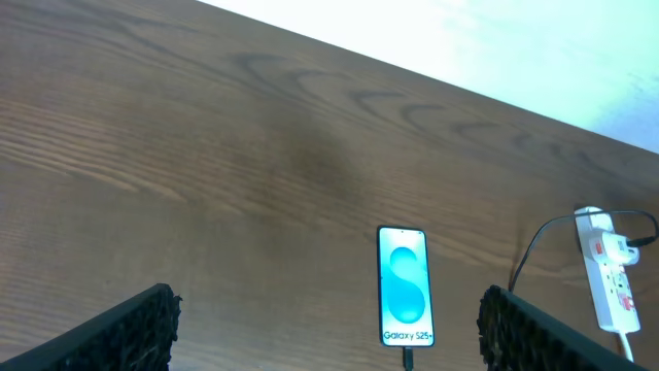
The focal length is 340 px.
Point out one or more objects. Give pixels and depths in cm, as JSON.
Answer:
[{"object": "phone", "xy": [402, 285], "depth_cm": 45.9}]

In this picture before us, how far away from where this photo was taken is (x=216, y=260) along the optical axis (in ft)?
1.36

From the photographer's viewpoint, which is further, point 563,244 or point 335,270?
point 563,244

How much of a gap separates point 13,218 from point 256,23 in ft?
1.47

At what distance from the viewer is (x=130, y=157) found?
434mm

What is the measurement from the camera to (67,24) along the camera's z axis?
48.3 centimetres

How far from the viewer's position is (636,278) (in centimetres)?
59.7

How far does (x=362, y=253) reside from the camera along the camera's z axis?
470 mm

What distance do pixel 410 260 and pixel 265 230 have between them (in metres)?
0.21

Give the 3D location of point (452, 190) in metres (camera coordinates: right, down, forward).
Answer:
(0.202, 0.007, 0.559)

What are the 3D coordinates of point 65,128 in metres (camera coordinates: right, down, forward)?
(-0.343, -0.074, 0.425)

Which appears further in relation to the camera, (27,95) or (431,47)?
(431,47)

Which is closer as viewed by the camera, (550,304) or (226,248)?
(226,248)

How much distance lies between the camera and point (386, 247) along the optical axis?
47.6 cm

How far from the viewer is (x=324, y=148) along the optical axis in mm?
521

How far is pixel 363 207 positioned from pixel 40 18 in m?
0.54

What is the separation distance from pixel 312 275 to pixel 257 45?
390 millimetres

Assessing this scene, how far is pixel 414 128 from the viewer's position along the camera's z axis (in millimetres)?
590
